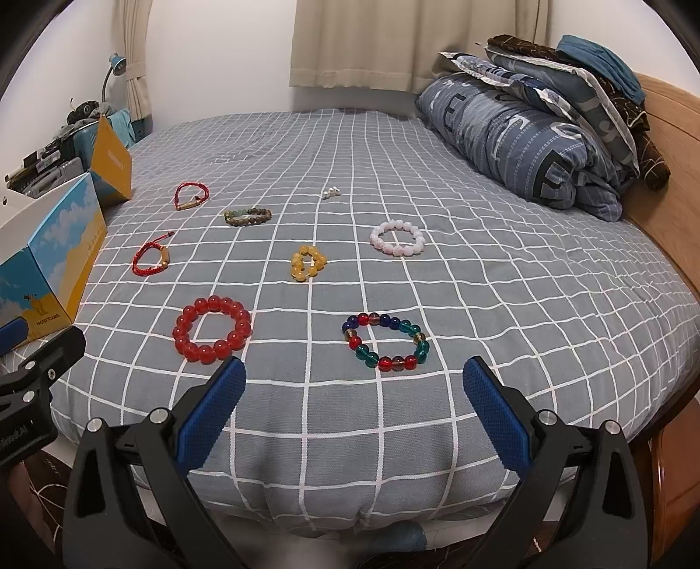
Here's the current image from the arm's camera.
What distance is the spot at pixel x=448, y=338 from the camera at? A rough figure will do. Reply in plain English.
The photo places the spot at pixel x=448, y=338 at a depth of 21 cm.
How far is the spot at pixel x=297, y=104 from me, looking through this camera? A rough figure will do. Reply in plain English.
The spot at pixel x=297, y=104 is at a depth of 106 cm.
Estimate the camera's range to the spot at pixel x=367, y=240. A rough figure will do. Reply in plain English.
The spot at pixel x=367, y=240 sits 33 cm from the camera.
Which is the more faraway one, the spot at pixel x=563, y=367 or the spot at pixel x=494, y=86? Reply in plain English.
In this photo, of the spot at pixel x=563, y=367 and the spot at pixel x=494, y=86, the more distant one is the spot at pixel x=494, y=86.
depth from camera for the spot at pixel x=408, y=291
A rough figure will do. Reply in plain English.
The spot at pixel x=408, y=291 sits 26 cm from the camera.
